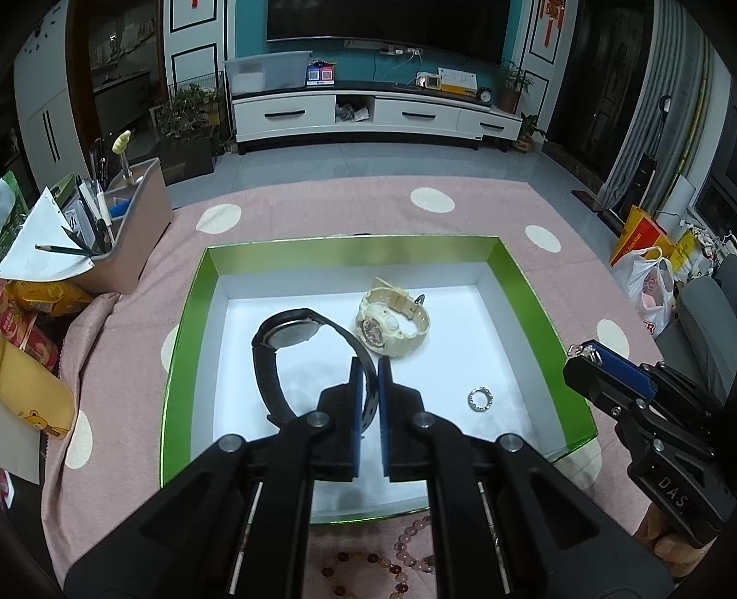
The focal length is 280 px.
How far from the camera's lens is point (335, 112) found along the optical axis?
1426mm

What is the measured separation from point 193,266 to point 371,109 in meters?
1.64

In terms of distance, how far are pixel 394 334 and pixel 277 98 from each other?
5.293ft

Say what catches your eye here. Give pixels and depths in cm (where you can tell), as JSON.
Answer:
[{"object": "black watch", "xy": [295, 333], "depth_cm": 13.2}, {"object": "pen holder", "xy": [124, 230]}, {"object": "green box", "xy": [184, 349], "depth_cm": 16.1}, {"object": "small silver ring", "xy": [480, 398]}, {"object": "cream watch", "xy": [392, 322], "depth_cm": 21.8}]

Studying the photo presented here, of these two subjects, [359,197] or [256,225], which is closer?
[256,225]

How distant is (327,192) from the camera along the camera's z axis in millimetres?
400

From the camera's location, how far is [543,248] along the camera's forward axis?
0.38 metres

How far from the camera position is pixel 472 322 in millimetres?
273

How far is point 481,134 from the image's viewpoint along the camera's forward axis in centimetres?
172.5

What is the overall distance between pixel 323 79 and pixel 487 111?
3.735ft

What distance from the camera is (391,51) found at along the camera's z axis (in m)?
1.37

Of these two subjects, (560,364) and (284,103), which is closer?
(560,364)

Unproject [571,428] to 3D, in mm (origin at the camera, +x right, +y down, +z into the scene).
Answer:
(151, 102, 152)

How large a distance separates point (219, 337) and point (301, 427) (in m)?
0.19

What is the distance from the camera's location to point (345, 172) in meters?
1.38

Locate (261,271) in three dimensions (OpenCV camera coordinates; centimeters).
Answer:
(-9.7, -1.8, 24.3)

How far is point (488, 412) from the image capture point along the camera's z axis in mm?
212

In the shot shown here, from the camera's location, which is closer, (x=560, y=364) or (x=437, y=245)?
(x=560, y=364)
